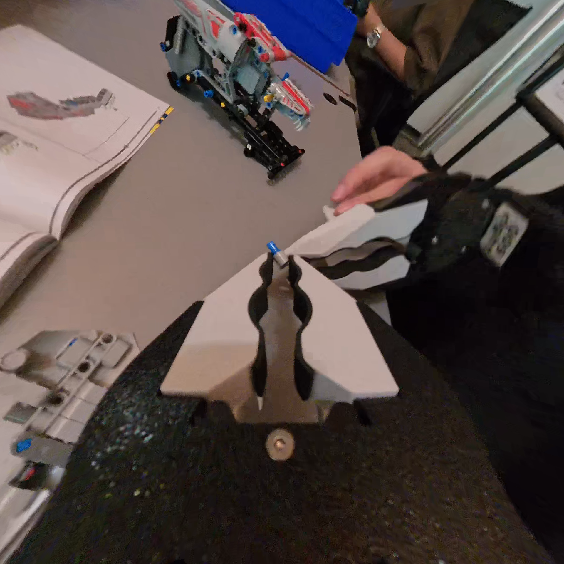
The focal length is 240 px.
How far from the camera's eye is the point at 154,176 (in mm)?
204

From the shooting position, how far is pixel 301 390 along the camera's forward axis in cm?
7.9

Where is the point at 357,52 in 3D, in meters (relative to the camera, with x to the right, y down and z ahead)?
(0.283, -0.860, 0.886)

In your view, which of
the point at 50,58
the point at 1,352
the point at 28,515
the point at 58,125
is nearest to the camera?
the point at 28,515

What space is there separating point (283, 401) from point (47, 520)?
13.8 centimetres

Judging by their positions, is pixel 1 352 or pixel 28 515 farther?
pixel 1 352

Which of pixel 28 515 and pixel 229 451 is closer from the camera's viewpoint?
pixel 229 451

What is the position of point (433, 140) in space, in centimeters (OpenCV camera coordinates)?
(209.7, -195.9, 327.1)

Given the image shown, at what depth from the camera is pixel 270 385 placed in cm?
16.8

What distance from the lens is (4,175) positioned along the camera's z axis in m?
0.136

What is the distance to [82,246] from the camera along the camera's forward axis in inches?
6.05

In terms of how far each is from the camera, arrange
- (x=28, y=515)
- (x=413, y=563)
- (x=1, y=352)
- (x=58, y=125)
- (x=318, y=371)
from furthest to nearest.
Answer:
(x=58, y=125) → (x=1, y=352) → (x=28, y=515) → (x=318, y=371) → (x=413, y=563)

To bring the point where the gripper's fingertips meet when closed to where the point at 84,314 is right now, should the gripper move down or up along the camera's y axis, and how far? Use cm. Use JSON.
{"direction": "down", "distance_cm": 3.3}

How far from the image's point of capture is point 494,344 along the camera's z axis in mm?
209

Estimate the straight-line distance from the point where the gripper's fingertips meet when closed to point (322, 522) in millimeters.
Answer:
126

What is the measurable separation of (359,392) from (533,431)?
20.9 cm

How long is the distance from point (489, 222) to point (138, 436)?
247mm

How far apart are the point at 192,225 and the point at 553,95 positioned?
0.788 m

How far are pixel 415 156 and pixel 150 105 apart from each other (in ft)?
12.091

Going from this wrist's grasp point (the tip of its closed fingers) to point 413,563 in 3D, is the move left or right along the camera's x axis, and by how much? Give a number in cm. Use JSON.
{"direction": "right", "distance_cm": 2.0}

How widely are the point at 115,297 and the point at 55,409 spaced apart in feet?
0.208

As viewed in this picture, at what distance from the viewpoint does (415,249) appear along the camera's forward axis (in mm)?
192

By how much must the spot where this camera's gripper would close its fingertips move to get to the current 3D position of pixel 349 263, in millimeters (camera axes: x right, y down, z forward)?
(52, 0, 32)

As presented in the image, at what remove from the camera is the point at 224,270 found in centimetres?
19.4

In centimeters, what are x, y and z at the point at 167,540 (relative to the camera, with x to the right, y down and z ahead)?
(-1.9, 4.2, 3.8)

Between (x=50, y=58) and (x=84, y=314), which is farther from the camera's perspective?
(x=50, y=58)

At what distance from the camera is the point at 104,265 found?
15.4cm
